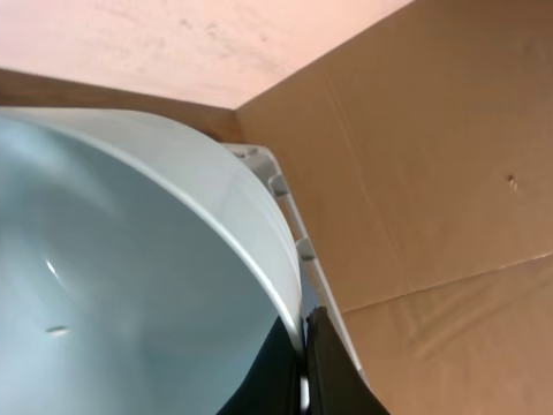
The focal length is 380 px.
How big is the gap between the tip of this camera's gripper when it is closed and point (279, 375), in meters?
0.03

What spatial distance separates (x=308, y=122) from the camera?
24.74 inches

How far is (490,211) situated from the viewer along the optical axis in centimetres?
51.4

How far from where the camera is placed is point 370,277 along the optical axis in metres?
0.61

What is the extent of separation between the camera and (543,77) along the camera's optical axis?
1.517ft

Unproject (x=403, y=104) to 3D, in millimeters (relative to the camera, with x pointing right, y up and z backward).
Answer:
(191, 154, -551)

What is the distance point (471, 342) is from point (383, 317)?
0.14m

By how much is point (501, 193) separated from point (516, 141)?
0.237 ft

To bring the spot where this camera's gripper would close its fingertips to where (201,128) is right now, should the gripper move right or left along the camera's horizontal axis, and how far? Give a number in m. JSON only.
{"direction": "left", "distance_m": 0.119}

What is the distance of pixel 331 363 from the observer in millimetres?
69

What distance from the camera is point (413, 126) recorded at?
1.799 feet

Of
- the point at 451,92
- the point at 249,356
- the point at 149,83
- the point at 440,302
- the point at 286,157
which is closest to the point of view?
the point at 249,356

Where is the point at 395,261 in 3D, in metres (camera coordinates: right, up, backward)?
(0.191, -0.085, -0.588)

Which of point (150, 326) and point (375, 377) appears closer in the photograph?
point (150, 326)

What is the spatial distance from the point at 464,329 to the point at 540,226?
186 millimetres

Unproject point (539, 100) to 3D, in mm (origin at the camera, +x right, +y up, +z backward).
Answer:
(343, 139, -468)

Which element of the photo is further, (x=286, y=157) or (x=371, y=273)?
(x=286, y=157)

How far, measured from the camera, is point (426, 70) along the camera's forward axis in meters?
0.53

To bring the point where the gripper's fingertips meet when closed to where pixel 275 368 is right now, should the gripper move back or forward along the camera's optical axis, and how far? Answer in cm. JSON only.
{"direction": "back", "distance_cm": 2.6}

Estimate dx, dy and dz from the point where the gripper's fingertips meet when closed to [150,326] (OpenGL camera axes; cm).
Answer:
(-5.7, -1.6, -6.5)

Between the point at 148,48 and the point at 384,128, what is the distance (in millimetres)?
350

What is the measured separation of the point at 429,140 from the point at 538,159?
14.2 centimetres

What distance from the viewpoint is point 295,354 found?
0.07 m

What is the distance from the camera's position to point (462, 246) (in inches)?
21.17

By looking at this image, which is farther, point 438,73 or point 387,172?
point 387,172

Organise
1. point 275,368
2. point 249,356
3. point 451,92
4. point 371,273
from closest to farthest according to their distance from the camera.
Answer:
point 275,368
point 249,356
point 451,92
point 371,273

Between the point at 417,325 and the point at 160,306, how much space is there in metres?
0.53
